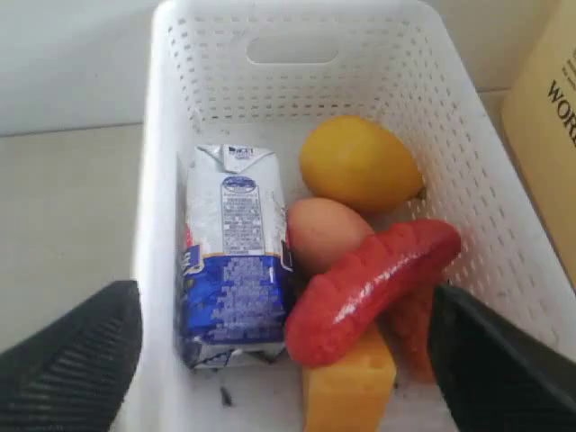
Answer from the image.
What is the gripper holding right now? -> Nothing
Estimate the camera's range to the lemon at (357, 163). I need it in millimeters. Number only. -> 226
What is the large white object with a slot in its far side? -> A plastic basket
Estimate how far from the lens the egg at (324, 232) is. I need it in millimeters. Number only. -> 214
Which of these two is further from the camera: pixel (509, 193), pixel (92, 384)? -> pixel (509, 193)
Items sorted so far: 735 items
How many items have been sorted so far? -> 735 items
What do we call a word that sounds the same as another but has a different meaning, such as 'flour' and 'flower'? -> Such a word is called a homophone.
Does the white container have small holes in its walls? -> Yes, its walls are covered in small holes.
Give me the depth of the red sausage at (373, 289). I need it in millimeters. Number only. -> 174
